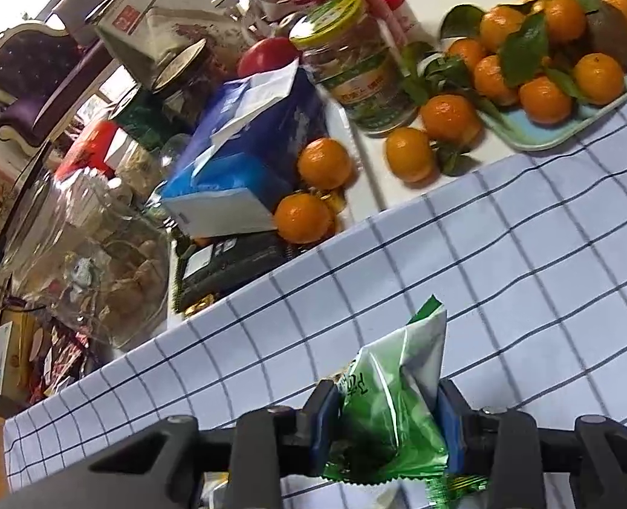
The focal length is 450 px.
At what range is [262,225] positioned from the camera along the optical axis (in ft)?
1.21

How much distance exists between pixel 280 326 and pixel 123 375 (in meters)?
0.17

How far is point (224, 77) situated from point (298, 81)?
11.9 cm

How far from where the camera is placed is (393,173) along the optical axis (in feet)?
1.10

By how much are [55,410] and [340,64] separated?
0.44 meters

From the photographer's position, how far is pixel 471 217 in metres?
0.29

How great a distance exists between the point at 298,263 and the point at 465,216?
122mm

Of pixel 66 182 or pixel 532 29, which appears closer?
pixel 532 29

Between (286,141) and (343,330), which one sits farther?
(286,141)

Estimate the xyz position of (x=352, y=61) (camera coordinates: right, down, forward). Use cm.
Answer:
(2.6, -15.2, 33.2)

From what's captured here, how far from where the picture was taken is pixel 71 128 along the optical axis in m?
2.18

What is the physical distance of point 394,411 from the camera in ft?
0.39

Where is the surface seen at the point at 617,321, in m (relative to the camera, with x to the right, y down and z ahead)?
(0.166, 0.036, 0.206)

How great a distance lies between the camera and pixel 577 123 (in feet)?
0.92

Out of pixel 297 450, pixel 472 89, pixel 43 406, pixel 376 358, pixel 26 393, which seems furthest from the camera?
pixel 26 393

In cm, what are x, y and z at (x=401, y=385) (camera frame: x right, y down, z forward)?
(2.4, 3.7, 12.0)

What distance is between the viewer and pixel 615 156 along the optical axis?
252mm

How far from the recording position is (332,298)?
321mm

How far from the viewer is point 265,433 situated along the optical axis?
84 mm

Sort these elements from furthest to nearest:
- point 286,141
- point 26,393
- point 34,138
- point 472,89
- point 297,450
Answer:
point 34,138, point 26,393, point 286,141, point 472,89, point 297,450

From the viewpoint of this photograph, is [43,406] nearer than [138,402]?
No

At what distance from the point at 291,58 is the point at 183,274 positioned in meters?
0.25

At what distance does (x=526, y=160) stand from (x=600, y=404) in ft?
0.58
